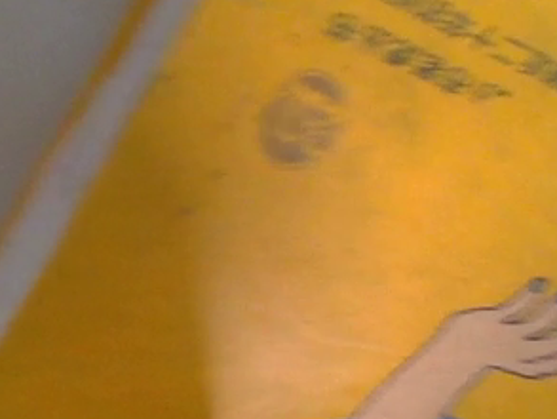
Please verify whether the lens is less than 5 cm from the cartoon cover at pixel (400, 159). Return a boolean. false
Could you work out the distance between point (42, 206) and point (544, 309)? 0.059 m
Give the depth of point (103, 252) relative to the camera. 0.075 m
